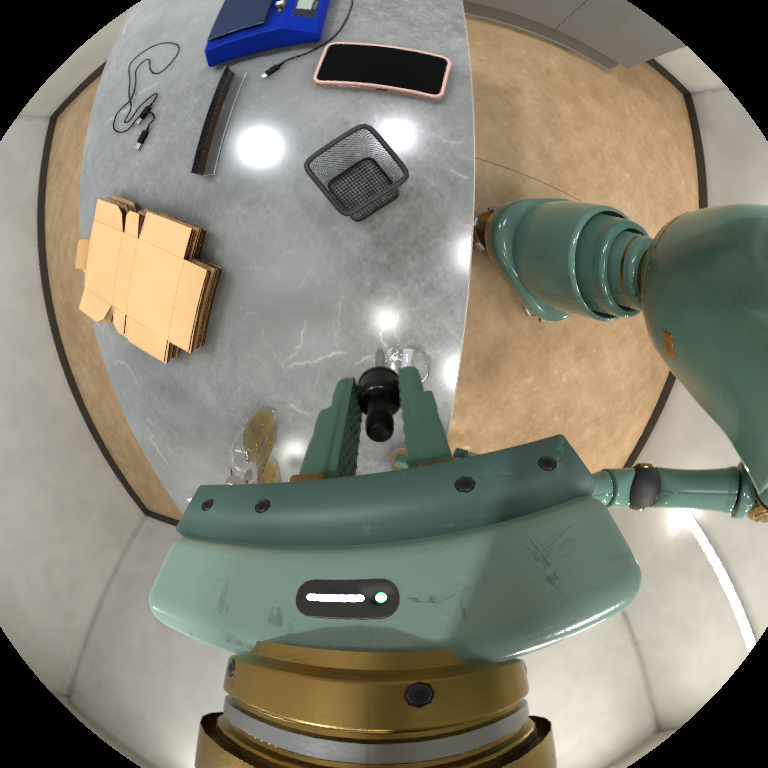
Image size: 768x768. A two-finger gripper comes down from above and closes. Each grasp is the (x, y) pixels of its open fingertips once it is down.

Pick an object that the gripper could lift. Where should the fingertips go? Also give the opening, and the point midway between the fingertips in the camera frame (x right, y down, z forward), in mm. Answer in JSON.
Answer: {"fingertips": [[319, 203], [399, 151]], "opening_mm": 90, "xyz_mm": [-23, -191, 200]}

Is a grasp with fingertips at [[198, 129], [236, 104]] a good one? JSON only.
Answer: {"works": true}

